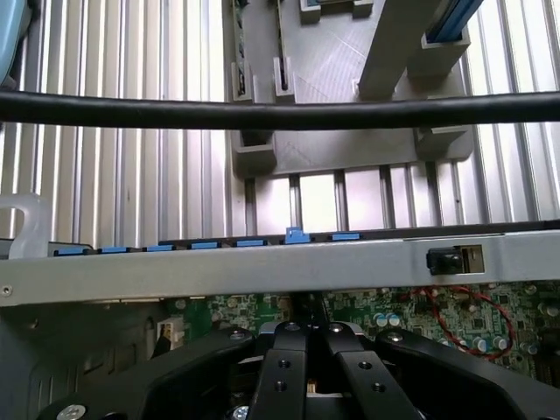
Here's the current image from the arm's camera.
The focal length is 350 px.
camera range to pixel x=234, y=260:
12.4 centimetres.
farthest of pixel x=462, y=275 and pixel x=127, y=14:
Pixel x=127, y=14.
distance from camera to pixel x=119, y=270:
12.6 centimetres.
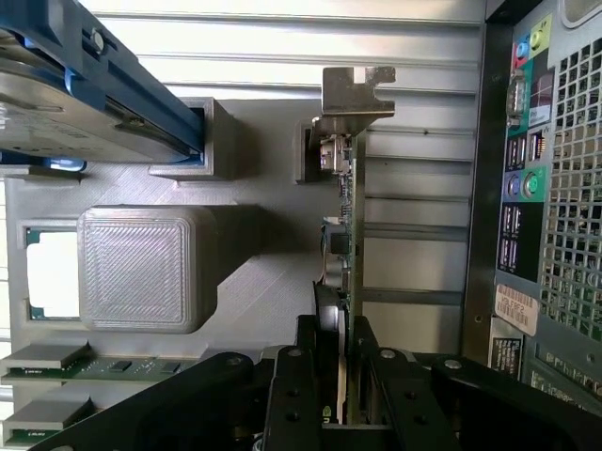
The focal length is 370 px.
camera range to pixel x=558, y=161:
15.7 centimetres.
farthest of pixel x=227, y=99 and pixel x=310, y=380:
Pixel x=227, y=99.
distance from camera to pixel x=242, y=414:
9.9 centimetres.
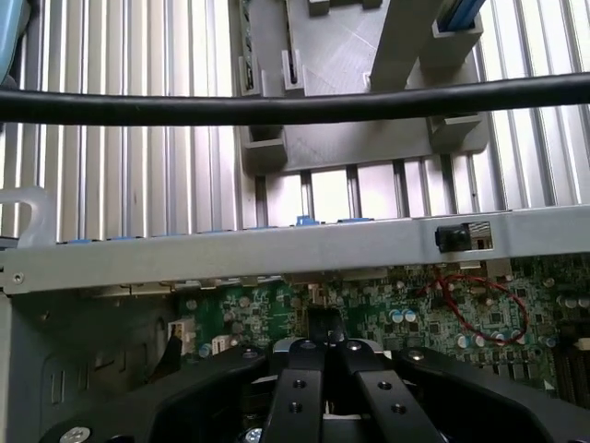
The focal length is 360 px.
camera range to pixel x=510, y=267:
24.0 centimetres.
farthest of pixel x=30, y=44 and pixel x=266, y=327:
Pixel x=30, y=44.
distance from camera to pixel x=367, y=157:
30.5 centimetres.
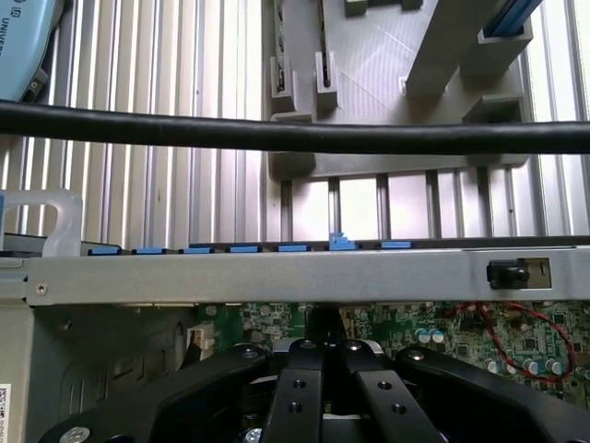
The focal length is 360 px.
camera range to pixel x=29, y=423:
13.3 centimetres.
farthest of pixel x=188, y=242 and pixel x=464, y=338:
Pixel x=188, y=242.
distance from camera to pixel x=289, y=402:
8.0 centimetres.
